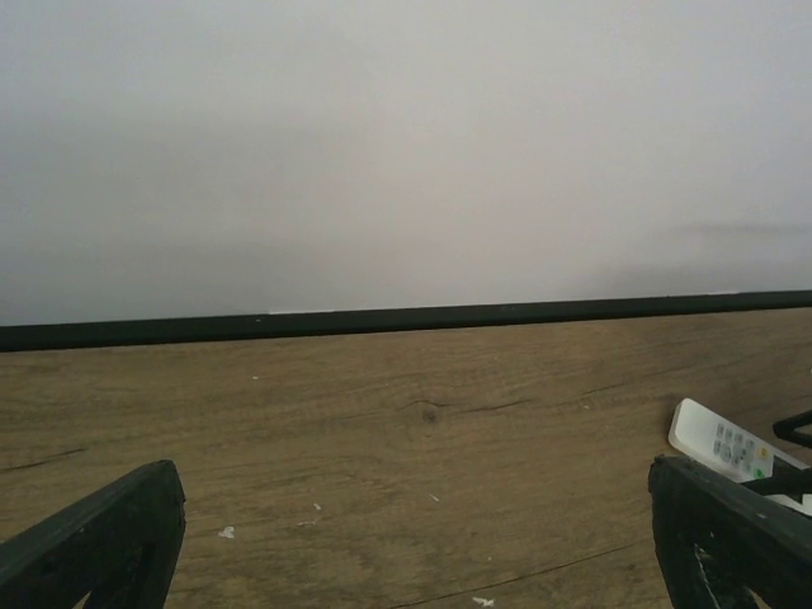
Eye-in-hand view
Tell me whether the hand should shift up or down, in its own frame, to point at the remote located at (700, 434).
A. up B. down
B
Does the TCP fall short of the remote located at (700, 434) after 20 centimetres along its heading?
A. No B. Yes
B
